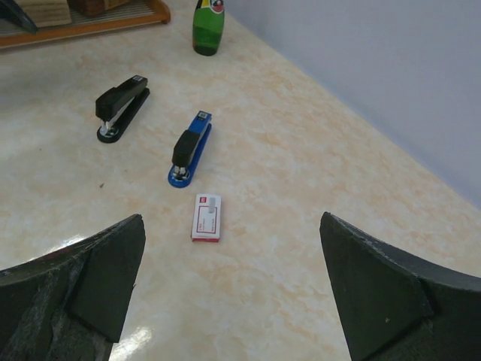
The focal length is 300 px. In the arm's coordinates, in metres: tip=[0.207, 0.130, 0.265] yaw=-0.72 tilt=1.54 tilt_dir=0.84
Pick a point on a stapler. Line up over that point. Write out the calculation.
Stapler: at (117, 105)
Spot straight below the gripper: (188, 331)
Error right in the picture ≈ -0.147 m
Error up in the picture ≈ 0.302 m
Picture right, in the arm's axes = (cos(yaw), sin(yaw)) = (cos(-0.72), sin(-0.72)) = (0.752, -0.659)
Picture up, in the arm's axes = (-sin(yaw), cos(yaw)) = (0.659, 0.752)
Move = error right × picture right + error up × picture up = -0.147 × (0.752, -0.659) + 0.302 × (0.659, 0.752) = (0.088, 0.324) m
Goal = tip + move = (0.207, 0.130) + (0.088, 0.324) = (0.295, 0.454) m
Distance to move = √(0.088² + 0.324²) = 0.336 m
Lined up before the move (within 0.02 m)? 0.336 ≥ 0.02, so no
